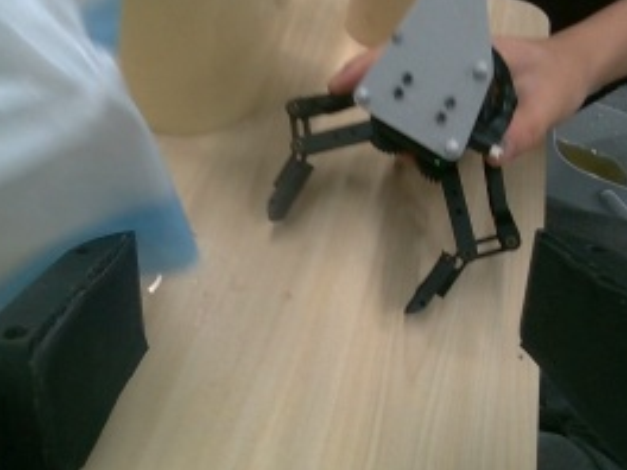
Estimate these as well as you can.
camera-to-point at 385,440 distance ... 26.6 cm
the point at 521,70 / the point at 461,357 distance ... 16.2 cm
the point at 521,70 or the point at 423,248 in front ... the point at 521,70
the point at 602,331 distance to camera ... 8.0 cm
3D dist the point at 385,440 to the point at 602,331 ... 20.6 cm
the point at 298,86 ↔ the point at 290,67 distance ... 2.2 cm
